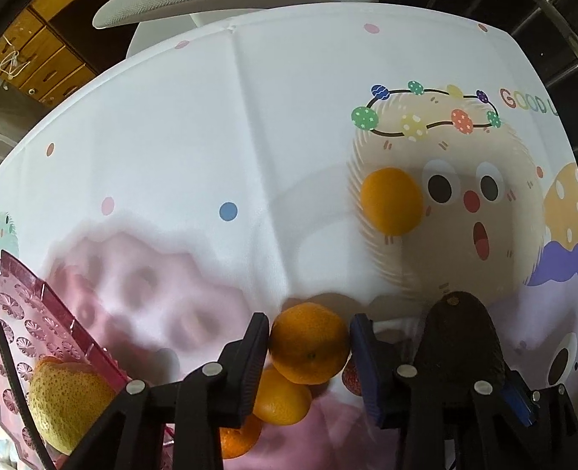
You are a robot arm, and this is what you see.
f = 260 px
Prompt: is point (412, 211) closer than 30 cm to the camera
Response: yes

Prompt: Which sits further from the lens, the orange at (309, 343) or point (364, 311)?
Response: point (364, 311)

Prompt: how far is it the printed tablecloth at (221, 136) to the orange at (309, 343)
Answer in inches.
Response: About 4.8 in, straight-line.

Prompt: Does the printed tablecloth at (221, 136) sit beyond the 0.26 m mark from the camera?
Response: no

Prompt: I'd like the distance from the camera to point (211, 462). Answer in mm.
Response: 41 mm from the camera.

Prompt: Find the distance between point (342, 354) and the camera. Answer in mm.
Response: Maybe 111 mm.

